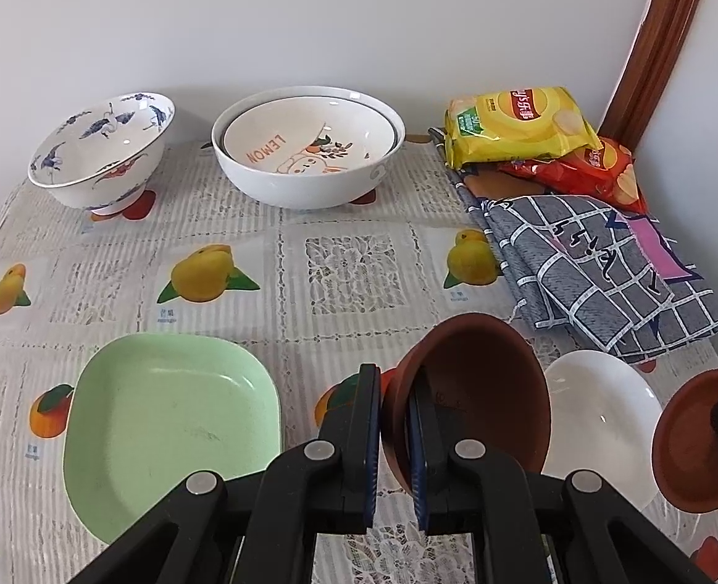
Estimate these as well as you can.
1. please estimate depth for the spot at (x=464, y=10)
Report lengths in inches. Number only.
14.8
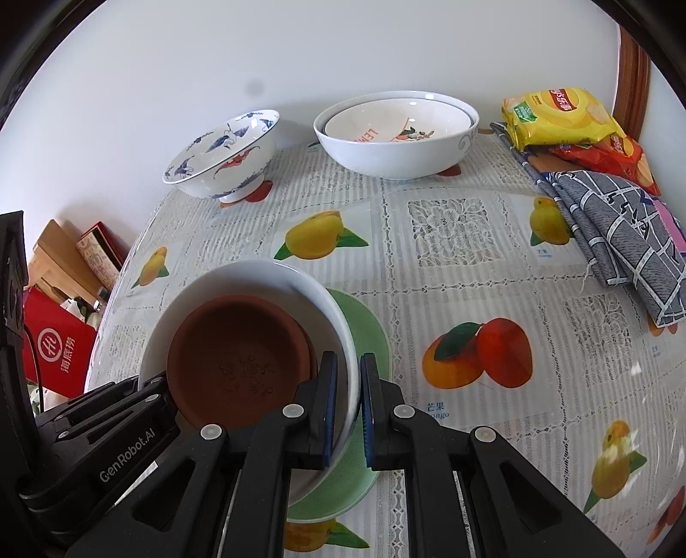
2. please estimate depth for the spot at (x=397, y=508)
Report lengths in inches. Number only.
4.9
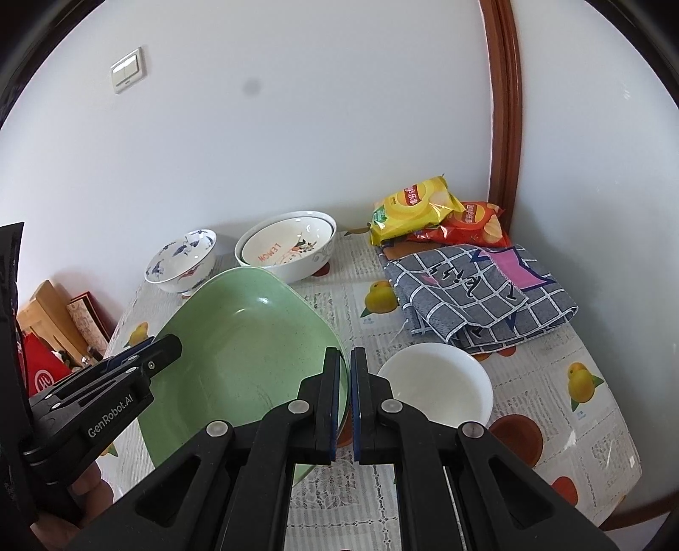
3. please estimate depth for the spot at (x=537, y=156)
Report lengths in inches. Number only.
16.2
